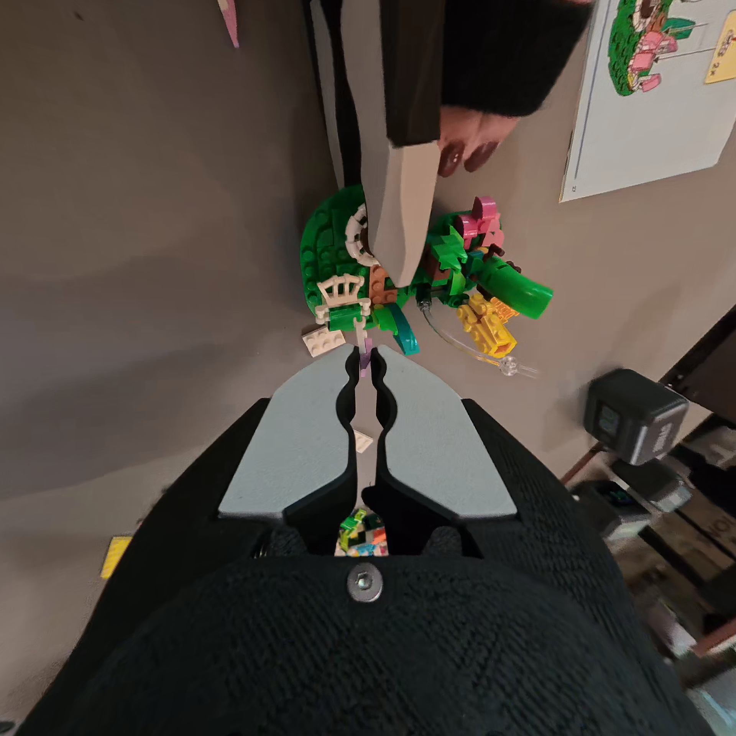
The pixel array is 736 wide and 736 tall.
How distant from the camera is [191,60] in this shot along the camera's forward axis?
0.122 meters

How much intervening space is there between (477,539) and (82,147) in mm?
197

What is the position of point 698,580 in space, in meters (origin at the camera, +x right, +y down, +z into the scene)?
(1.402, 0.901, 1.311)

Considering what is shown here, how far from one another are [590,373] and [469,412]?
0.282 m

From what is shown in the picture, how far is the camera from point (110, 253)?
0.482ft

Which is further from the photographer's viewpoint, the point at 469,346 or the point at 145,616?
the point at 469,346

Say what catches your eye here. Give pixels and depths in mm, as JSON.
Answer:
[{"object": "white plate", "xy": [322, 340], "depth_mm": 199}, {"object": "instruction sheet", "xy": [645, 99], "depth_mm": 180}]

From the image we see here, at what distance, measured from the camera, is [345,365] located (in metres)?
0.111

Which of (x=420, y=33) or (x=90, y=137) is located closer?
(x=420, y=33)

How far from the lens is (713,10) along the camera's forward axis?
16.5cm

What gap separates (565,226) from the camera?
0.209 m

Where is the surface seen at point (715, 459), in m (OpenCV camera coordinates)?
(2.376, 0.628, 2.114)

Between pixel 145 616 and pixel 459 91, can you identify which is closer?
pixel 145 616

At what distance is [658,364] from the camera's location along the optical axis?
12.85 inches

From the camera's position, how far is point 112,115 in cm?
12.4

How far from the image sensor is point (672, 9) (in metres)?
0.159

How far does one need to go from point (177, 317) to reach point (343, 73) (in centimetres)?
13.7

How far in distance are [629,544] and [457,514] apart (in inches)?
175.47
